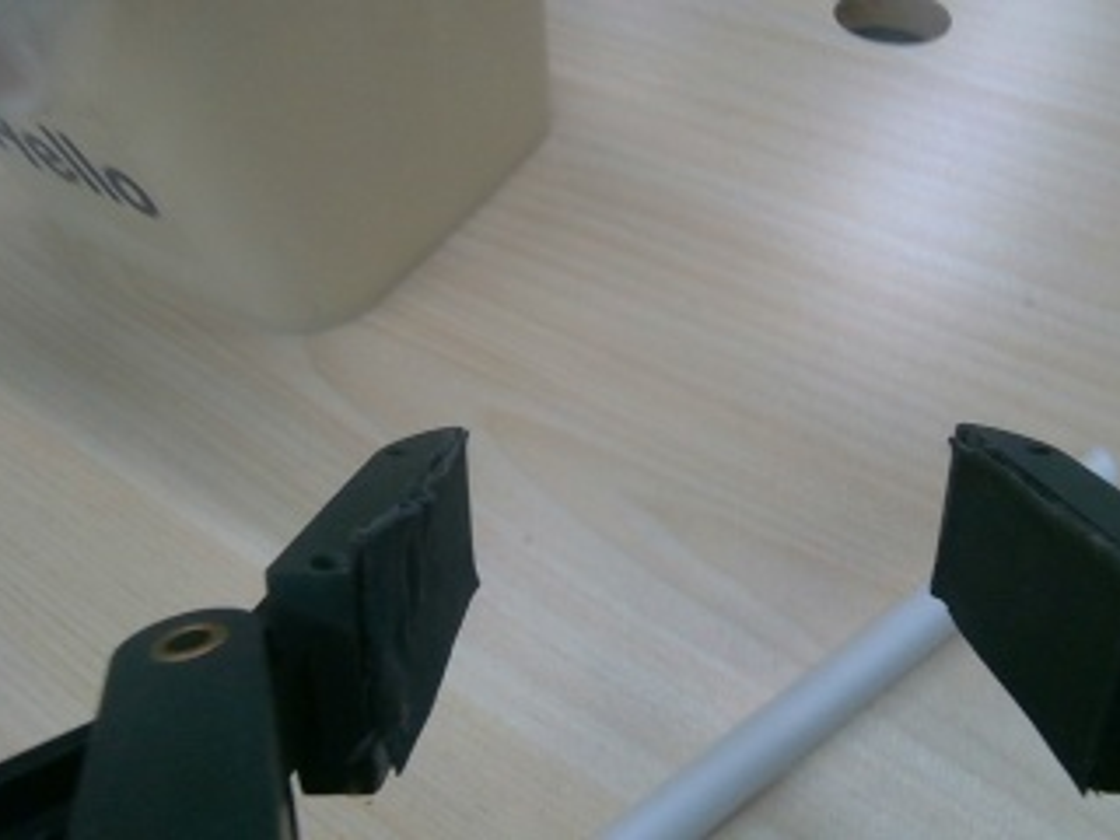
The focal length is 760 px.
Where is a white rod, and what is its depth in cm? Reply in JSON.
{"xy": [806, 712], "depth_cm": 16.0}
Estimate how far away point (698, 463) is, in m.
0.199
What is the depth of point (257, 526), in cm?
19.1
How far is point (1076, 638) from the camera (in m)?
0.074
